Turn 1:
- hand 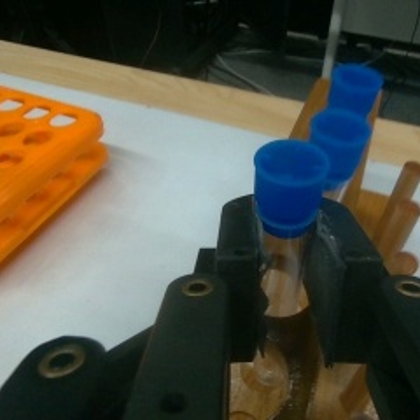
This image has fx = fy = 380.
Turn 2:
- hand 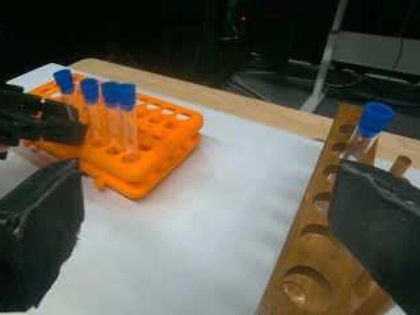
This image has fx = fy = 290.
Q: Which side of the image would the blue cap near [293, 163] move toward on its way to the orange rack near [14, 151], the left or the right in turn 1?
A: left
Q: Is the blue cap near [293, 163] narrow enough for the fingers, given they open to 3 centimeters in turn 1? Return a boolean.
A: True
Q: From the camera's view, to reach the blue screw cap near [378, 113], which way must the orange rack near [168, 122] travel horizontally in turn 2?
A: right
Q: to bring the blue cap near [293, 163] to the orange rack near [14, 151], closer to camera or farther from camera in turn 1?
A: farther
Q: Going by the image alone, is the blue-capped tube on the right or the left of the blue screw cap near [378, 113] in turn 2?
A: left
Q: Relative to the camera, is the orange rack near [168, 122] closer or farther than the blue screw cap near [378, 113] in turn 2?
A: farther
